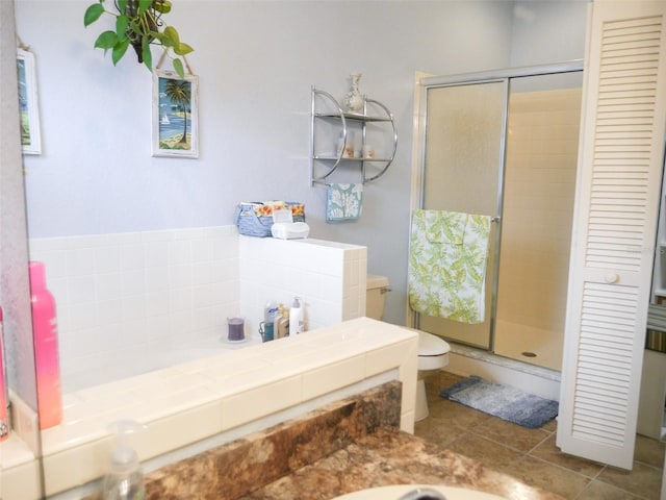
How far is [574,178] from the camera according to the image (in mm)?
3781

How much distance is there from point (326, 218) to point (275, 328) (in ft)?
3.18

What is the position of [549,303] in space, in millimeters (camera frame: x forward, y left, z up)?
(3990, -1573, -388)

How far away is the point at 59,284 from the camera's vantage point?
217cm

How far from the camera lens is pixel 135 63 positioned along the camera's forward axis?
2303 millimetres

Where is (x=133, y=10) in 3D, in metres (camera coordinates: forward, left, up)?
(2.11, 0.77, 0.92)

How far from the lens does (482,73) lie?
3.28 metres

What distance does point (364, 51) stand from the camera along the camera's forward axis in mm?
3232

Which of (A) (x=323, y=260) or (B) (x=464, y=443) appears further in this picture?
(B) (x=464, y=443)

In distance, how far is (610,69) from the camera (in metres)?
2.29

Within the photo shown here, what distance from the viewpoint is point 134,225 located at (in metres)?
2.37

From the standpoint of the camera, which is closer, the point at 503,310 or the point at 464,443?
the point at 464,443

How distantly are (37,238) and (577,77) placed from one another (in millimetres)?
3492

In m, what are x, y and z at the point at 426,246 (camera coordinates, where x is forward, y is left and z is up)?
(3.49, -0.59, 0.02)

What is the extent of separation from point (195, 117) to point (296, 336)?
162 cm

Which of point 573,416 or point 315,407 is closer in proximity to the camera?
point 315,407

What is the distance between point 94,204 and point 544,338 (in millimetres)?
3115

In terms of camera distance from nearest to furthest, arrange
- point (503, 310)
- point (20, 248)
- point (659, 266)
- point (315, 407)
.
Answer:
point (20, 248)
point (315, 407)
point (659, 266)
point (503, 310)

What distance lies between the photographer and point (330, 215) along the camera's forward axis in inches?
122

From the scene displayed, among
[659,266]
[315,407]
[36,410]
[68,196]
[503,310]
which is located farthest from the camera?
[503,310]

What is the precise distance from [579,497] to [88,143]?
2.45 metres

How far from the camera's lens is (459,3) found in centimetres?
376

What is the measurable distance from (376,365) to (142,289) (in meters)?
1.59
